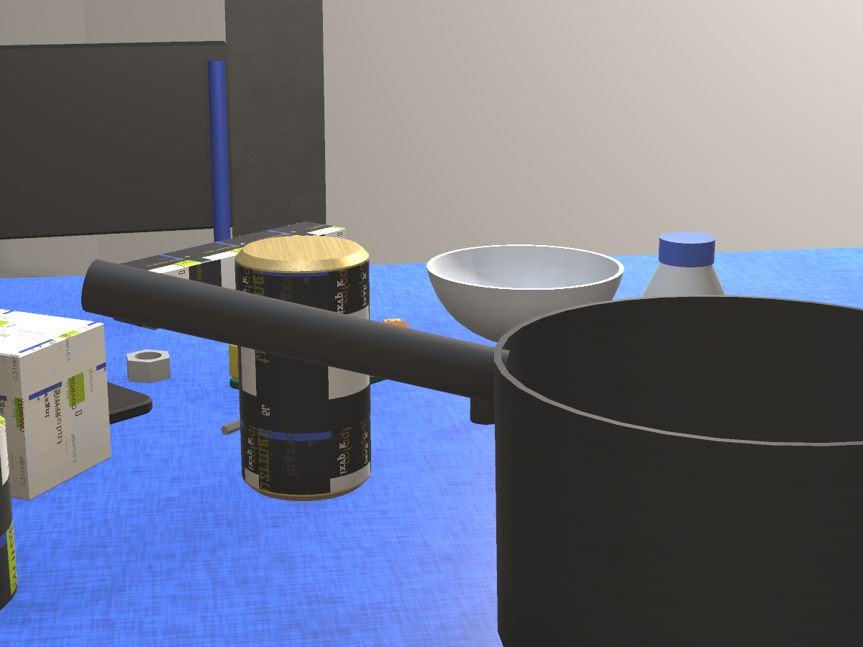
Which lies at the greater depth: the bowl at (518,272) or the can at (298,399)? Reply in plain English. For the bowl at (518,272) versus the can at (298,399), the deeper object is the bowl.
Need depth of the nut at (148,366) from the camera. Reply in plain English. Seen from the camera, the nut at (148,366) lies at a depth of 37 in.
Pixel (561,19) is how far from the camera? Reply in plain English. From where the picture was taken, pixel (561,19) is about 138 in away.
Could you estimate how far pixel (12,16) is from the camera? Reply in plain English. The depth at pixel (12,16) is 171 in.
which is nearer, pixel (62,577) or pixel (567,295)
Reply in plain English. Comparing pixel (62,577) and pixel (567,295), the smaller distance from the camera belongs to pixel (62,577).
